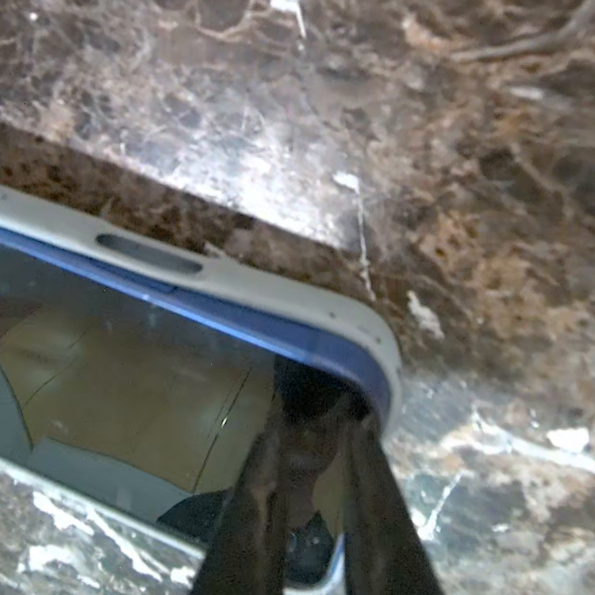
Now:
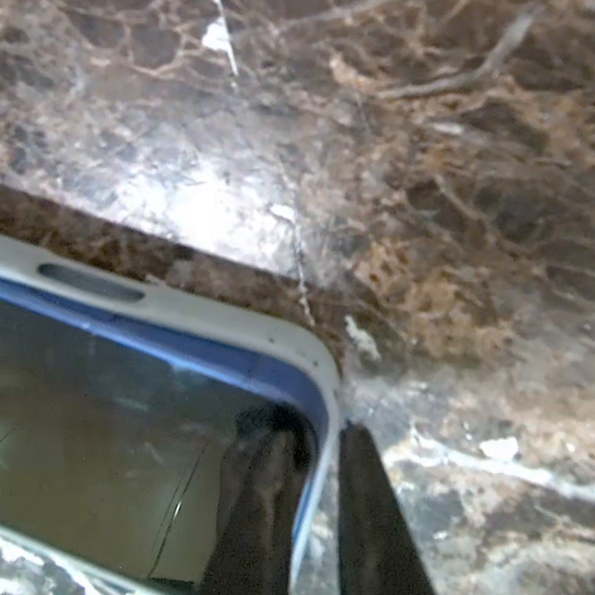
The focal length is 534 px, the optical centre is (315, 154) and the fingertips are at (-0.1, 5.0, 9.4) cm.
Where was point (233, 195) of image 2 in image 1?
[296, 162]
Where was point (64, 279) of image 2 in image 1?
[122, 250]
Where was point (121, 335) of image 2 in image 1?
[180, 307]
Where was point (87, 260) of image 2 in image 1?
[147, 229]
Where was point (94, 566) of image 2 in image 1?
[149, 527]
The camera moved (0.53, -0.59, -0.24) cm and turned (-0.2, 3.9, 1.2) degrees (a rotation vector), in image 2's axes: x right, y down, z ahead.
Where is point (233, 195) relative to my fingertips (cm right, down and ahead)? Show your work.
Same point in image 1: (296, 162)
Lens distortion: small, but non-square pixels can throw off triangulation
Depth by eye ~ 10.0 cm
Right of the camera = (x - centre x) * depth / focal length = (233 - 315) * 10.0 / 534 = -1.5 cm
Down from the camera = (y - centre y) * depth / focal length = (195 - 154) * 10.0 / 534 = 0.8 cm
Offset = (right, down, depth) - fingertips = (-1.5, 0.8, 10.0) - (-0.1, 5.0, 9.4) = (-1.4, -4.2, 0.6) cm
If I closed now, would that point be between the fingertips? no
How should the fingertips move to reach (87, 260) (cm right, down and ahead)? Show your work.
Same point in image 1: (147, 229)
Lens distortion: small, but non-square pixels can throw off triangulation
Depth by eye ~ 11.2 cm
Right of the camera = (x - centre x) * depth / focal length = (87 - 315) * 11.2 / 534 = -4.8 cm
Down from the camera = (y - centre y) * depth / focal length = (260 - 154) * 11.2 / 534 = 2.2 cm
Offset = (right, down, depth) - fingertips = (-4.8, 2.2, 11.2) - (-0.1, 5.0, 9.4) = (-4.7, -2.8, 1.8) cm
If I closed now, would that point be between the fingertips? no
